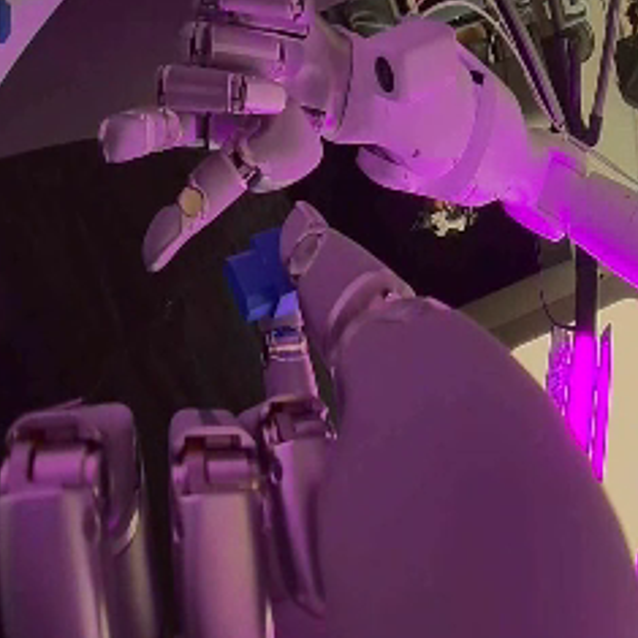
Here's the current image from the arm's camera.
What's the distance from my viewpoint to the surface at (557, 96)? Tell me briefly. Its depth is about 53.7 cm.
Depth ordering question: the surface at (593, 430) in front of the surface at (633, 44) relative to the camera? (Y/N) Y
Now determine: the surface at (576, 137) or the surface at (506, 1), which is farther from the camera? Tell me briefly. Probably the surface at (576, 137).
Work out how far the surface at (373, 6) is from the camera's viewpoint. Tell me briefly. The camera is 160.0 cm from the surface at (373, 6).
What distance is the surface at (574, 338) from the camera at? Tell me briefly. That's 55.5 cm.
